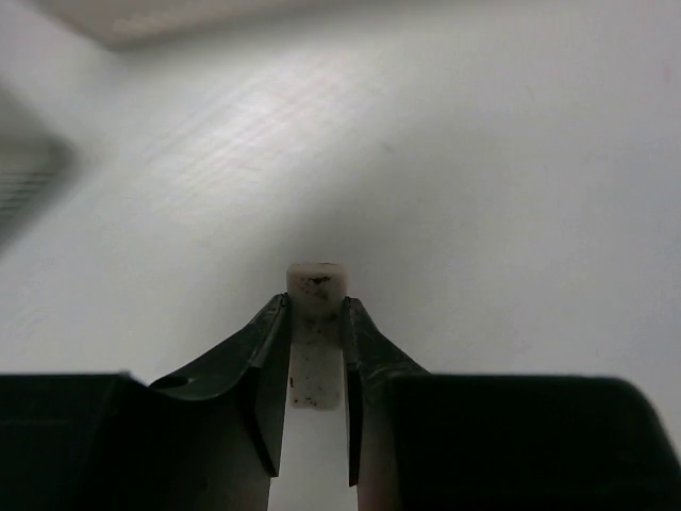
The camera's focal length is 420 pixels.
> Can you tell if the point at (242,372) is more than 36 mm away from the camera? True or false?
true
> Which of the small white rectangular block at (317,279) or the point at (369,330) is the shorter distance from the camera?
the point at (369,330)
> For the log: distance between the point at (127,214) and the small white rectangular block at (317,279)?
about 94 mm
